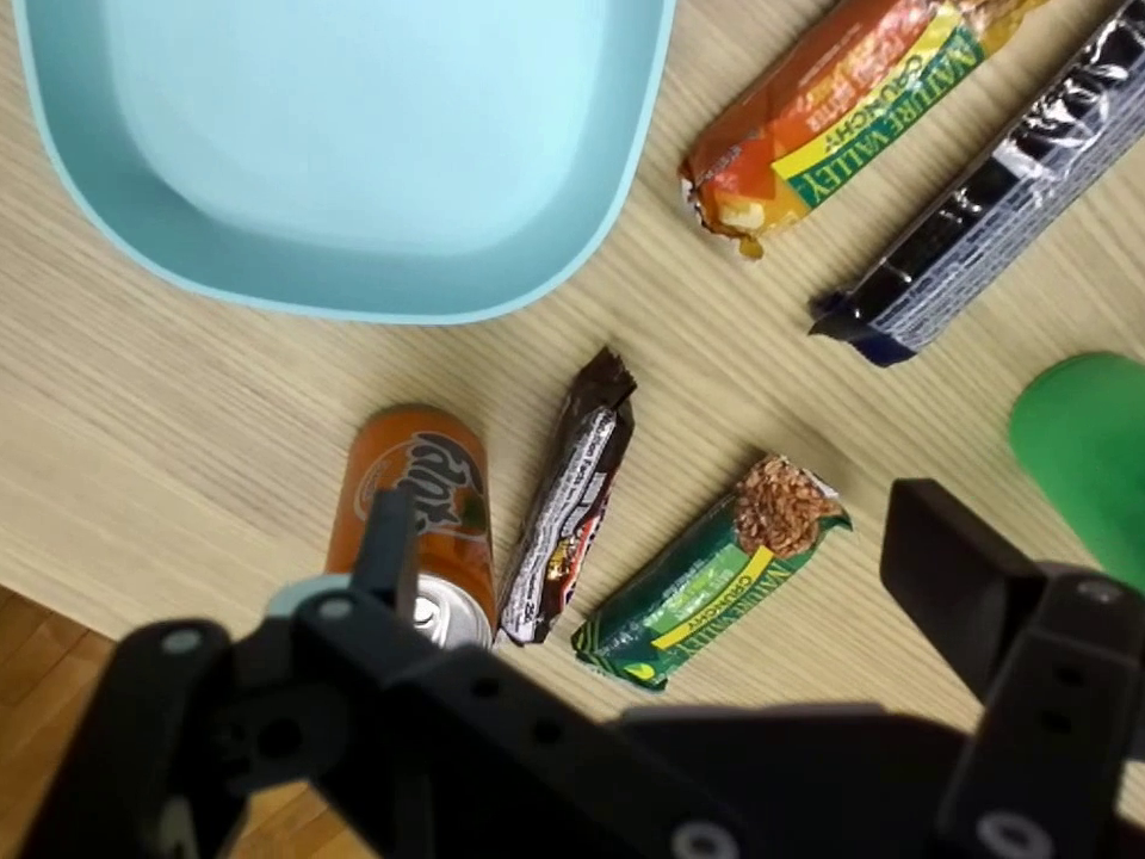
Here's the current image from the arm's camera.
Between the claim that the green cup is further left than the green-wrapped granola bar at <713, 592> and the claim that the green-wrapped granola bar at <713, 592> is further left than the green cup, which is mistaken, the second claim or the first claim?
=> the first claim
In this photo, which way should my eyes move to go from the dark brown candy bar at <567, 512> to the green cup, right or left?
=> right
